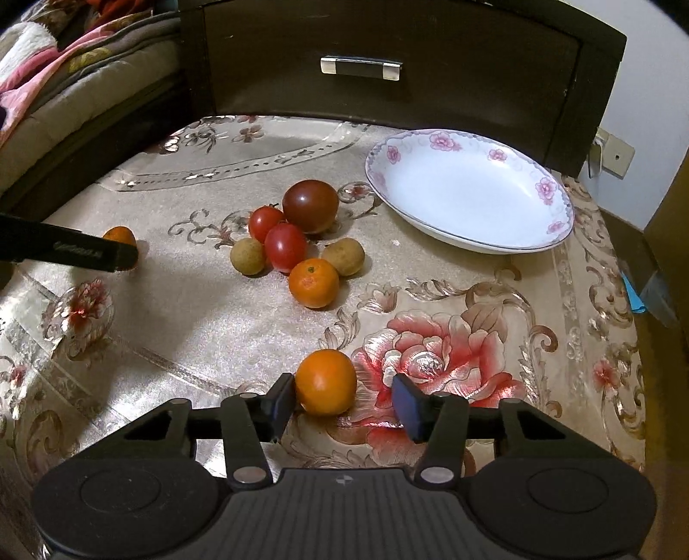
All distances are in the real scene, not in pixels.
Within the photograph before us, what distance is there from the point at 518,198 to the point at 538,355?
16.0cm

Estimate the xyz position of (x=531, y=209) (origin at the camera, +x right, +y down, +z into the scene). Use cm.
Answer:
(16.7, -8.5, 24.5)

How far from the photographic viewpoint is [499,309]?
0.20 m

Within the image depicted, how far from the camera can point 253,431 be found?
7.3 centimetres

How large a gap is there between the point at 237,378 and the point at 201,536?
0.460 ft

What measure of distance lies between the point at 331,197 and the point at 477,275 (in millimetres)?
118

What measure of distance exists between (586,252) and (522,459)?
0.26 meters

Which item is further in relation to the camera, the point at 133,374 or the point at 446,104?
the point at 446,104

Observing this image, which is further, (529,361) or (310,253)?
(310,253)

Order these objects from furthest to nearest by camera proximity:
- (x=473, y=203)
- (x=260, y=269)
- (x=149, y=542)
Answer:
(x=473, y=203) → (x=260, y=269) → (x=149, y=542)

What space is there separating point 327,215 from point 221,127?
0.28 metres

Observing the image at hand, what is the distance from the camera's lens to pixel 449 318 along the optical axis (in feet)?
0.64

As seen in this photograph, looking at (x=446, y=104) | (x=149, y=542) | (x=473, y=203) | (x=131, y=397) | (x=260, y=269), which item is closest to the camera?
(x=149, y=542)

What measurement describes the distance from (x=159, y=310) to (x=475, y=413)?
20.6cm

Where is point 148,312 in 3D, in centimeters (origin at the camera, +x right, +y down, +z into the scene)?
(-14.1, 0.7, 19.7)

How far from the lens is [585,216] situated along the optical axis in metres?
0.26

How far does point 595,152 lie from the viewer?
1.683ft

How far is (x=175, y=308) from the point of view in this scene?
0.20 metres

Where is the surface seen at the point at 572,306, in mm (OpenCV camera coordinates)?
(167, 3, 194)

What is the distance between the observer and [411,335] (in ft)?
0.61

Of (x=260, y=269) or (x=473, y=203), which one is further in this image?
(x=473, y=203)

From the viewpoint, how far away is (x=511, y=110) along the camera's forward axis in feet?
0.87

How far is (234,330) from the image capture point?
0.626 feet
